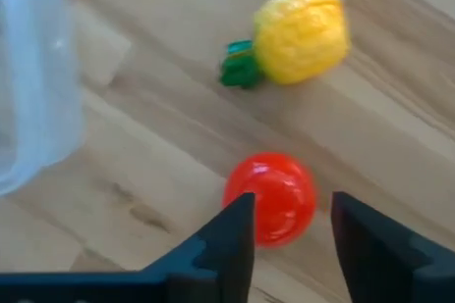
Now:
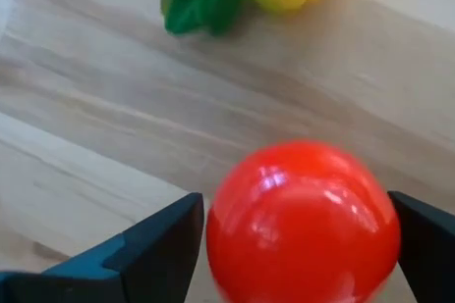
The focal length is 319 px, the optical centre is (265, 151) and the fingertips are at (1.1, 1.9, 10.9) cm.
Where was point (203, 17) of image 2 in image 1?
[242, 81]
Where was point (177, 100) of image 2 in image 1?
[217, 118]
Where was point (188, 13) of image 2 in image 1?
[234, 77]
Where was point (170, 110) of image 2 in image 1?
[212, 123]
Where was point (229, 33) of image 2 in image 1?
[252, 88]
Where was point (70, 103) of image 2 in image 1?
[154, 108]
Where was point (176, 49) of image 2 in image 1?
[221, 90]
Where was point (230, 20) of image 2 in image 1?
[254, 84]
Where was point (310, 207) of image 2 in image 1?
[276, 183]
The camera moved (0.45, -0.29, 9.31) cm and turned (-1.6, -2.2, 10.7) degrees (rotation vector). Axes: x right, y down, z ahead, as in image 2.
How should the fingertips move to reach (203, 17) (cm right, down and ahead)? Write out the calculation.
Match in image 1: (242, 81)
Lens distortion: small
Corrected for the turn = (242, 81) rotated by (1.6, 2.2, -10.7) degrees = (241, 76)
Parallax in y = 76 - 17 = 59 px
Pixels from centre = 76 - 151 = -75 px
Depth = (focal length · move down - pixels from centre · move ahead) / parallax = (319 · (-0.29) - (-75) · 9.31) / 59 = (-92.51 - (-698.25)) / 59 = 605.74 / 59 = 10.3 cm
Right of the camera = (x - centre x) · depth / focal length = (203 - 265) · 10.3 / 319 = -2.0 cm
Down from the camera = (y - centre y) · depth / focal length = (17 - 151) · 10.3 / 319 = -4.3 cm
From the fingertips = (right, down, depth) - fingertips = (-2.0, -4.3, 10.3) - (1.1, 1.9, 10.9) = (-3.1, -6.2, -0.6) cm
Between the fingers? no
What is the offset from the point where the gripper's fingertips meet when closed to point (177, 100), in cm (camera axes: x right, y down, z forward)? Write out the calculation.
Match in image 1: (217, 118)
Lens distortion: small
Corrected for the turn = (217, 118) rotated by (1.6, 2.2, -10.7) degrees = (223, 118)
Parallax in x = 223 - 177 = 46 px
Pixels from centre = 223 - 265 = -42 px
Depth = (focal length · move right - pixels from centre · move ahead) / parallax = (319 · 0.45 - (-42) · 9.31) / 46 = (143.55 - (-391.02)) / 46 = 534.57 / 46 = 11.6 cm
Right of the camera = (x - centre x) · depth / focal length = (177 - 265) · 11.6 / 319 = -3.2 cm
Down from the camera = (y - centre y) · depth / focal length = (100 - 151) · 11.6 / 319 = -1.9 cm
From the fingertips = (right, down, depth) - fingertips = (-3.2, -1.9, 11.6) - (1.1, 1.9, 10.9) = (-4.3, -3.8, 0.7) cm
Between the fingers? no
